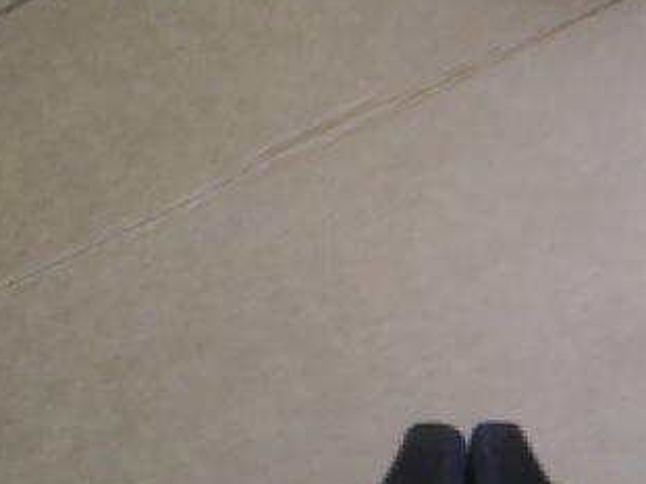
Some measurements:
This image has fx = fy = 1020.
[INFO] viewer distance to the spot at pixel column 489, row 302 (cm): 32
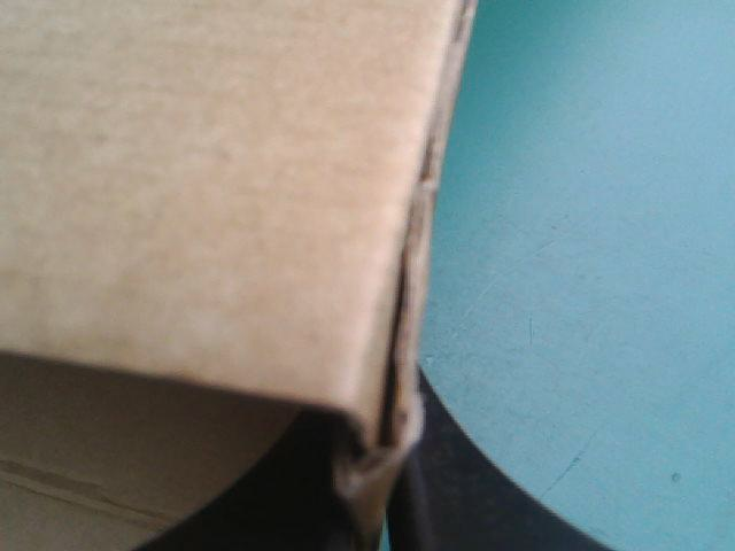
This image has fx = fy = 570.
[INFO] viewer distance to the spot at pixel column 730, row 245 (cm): 28
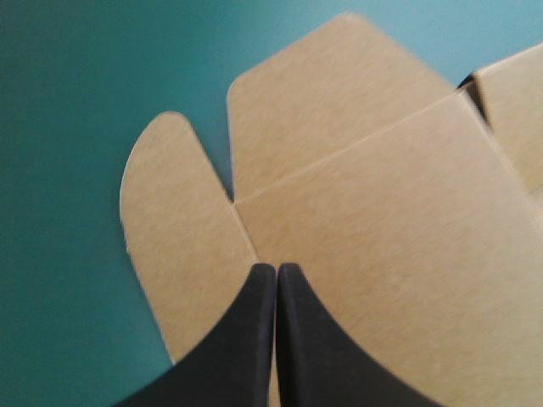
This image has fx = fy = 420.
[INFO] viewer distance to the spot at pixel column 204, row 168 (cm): 36
